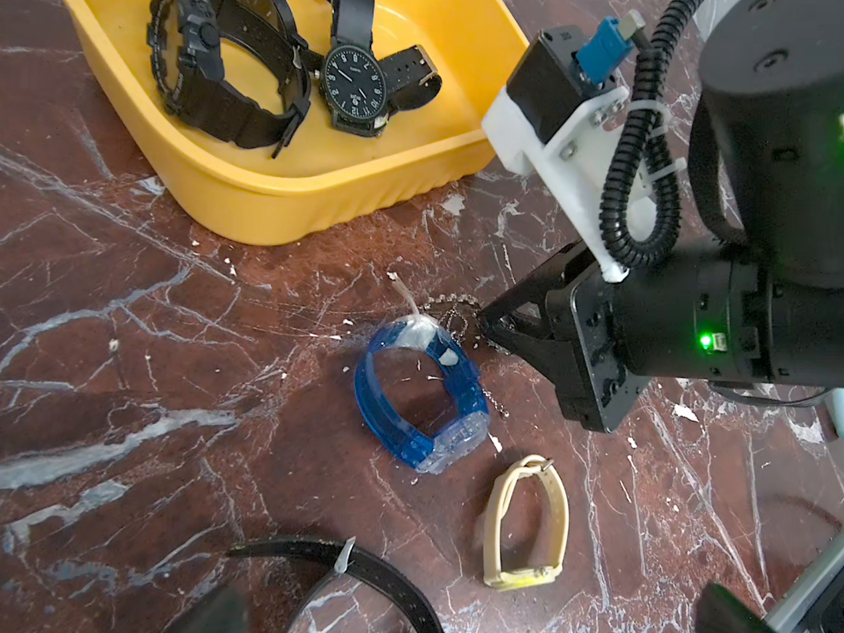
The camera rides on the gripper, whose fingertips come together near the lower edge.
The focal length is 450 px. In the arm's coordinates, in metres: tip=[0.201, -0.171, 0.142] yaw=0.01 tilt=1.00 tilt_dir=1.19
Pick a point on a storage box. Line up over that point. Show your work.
Storage box: at (257, 197)
Where the gripper would land: (321, 591)
Gap right in the image ≈ -0.060 m
Gap up in the image ≈ 0.139 m
Image right, in the arm's axes = (cos(yaw), sin(yaw)) = (cos(0.01), sin(0.01)) = (1.000, 0.010)
Image up, in the arm's axes = (-sin(yaw), cos(yaw)) = (-0.010, 1.000)
Move = gap right × image right + gap up × image up = -0.060 × (1.000, 0.010) + 0.139 × (-0.010, 1.000) = (-0.061, 0.138) m
New position = tip + move = (0.201, -0.171) + (-0.061, 0.138) = (0.140, -0.033) m
Length of the move = √((-0.061)² + 0.138²) = 0.151 m
Lined up to begin with (within 0.02 m)? 0.151 ≥ 0.02, so no
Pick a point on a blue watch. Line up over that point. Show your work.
Blue watch: at (429, 454)
Where the gripper would land: (321, 591)
Gap right in the image ≈ 0.035 m
Gap up in the image ≈ 0.055 m
Image right, in the arm's axes = (cos(yaw), sin(yaw)) = (cos(0.01), sin(0.01)) = (1.000, 0.010)
Image up, in the arm's axes = (-sin(yaw), cos(yaw)) = (-0.010, 1.000)
Move = gap right × image right + gap up × image up = 0.035 × (1.000, 0.010) + 0.055 × (-0.010, 1.000) = (0.034, 0.055) m
New position = tip + move = (0.201, -0.171) + (0.034, 0.055) = (0.235, -0.116) m
Length of the move = √(0.034² + 0.055²) = 0.065 m
Lined up to begin with (within 0.02 m)? 0.065 ≥ 0.02, so no
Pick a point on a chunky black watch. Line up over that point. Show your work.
Chunky black watch: at (199, 14)
Where the gripper would land: (321, 591)
Gap right in the image ≈ -0.098 m
Gap up in the image ≈ 0.217 m
Image right, in the arm's axes = (cos(yaw), sin(yaw)) = (cos(0.01), sin(0.01)) = (1.000, 0.010)
Image up, in the arm's axes = (-sin(yaw), cos(yaw)) = (-0.010, 1.000)
Move = gap right × image right + gap up × image up = -0.098 × (1.000, 0.010) + 0.217 × (-0.010, 1.000) = (-0.100, 0.216) m
New position = tip + move = (0.201, -0.171) + (-0.100, 0.216) = (0.101, 0.045) m
Length of the move = √((-0.100)² + 0.216²) = 0.238 m
Lined up to begin with (within 0.02 m)? 0.238 ≥ 0.02, so no
